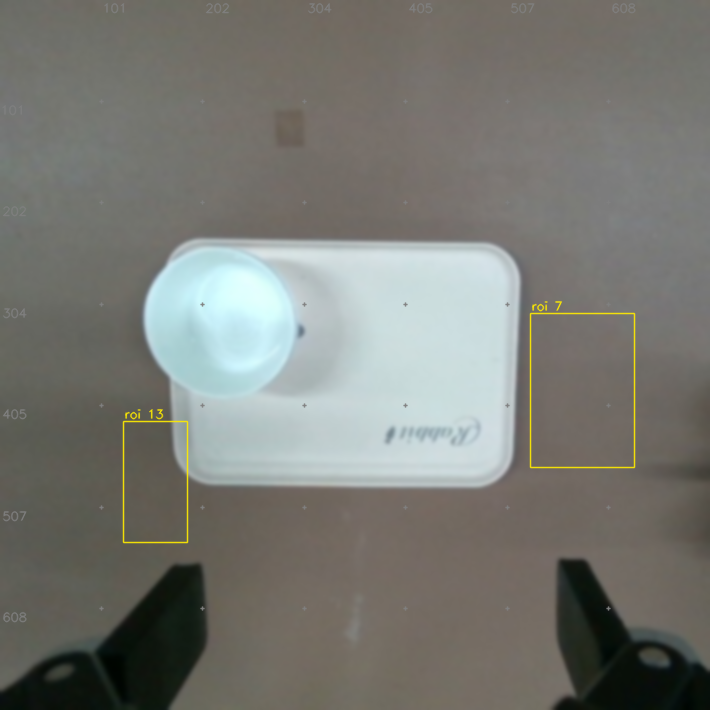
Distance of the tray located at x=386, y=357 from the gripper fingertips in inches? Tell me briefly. The tray located at x=386, y=357 is 14.6in away.
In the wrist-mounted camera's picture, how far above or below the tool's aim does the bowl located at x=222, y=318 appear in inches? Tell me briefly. 2.2in up in the tool frame.
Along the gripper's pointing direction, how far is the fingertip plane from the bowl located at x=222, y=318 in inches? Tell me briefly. The bowl located at x=222, y=318: 13.8in.
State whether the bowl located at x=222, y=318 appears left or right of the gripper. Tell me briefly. Looks like left.
